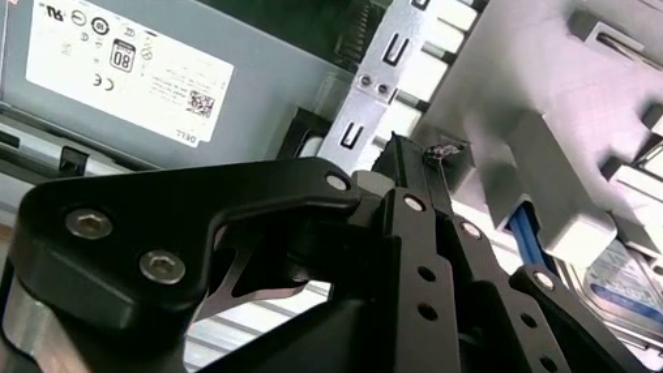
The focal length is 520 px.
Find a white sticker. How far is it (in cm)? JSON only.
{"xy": [93, 56], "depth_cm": 20.5}
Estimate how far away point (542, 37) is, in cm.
34.3
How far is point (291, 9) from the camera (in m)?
0.238
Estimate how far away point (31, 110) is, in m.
0.217
